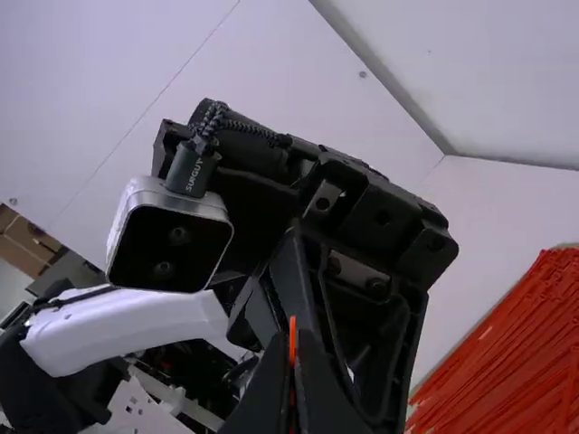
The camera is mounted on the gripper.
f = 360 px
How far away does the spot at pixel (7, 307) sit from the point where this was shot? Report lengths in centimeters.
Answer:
306.6 cm.
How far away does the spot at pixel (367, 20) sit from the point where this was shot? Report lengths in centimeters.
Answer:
75.2 cm.
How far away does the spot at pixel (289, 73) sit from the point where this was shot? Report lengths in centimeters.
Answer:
79.2 cm.
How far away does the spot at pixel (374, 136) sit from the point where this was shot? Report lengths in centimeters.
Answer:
86.7 cm.
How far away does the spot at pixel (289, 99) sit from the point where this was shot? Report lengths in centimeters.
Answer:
80.6 cm.
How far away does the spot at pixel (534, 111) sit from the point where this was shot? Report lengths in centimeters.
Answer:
58.7 cm.
